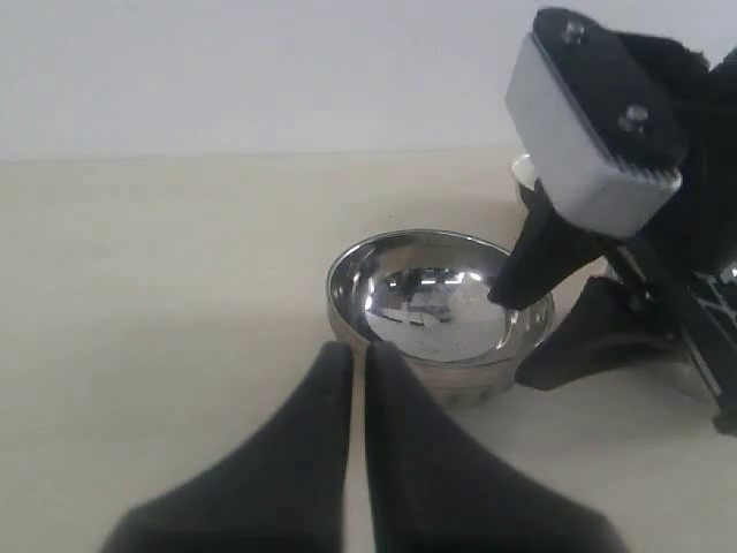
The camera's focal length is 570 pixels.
What's the 3D distance the surface at (73,194) to the counter at (151,289)? Answer: 0.207 meters
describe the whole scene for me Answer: A shiny metal bowl sits on a pale beige tabletop with a plain light wall behind it. A black and white robot gripper reaches in from the right near the bowl's rim, and partly hidden items sit behind it. Dark, blurry gripper fingers also stick up from the bottom edge of the view.
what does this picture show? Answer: A wrist camera view of a shiny silver bowl on a light tabletop, with a second black and white gripper beside it on the right.
Can you tell how far the counter at (151,289) is from the camera? Answer: 0.451 meters
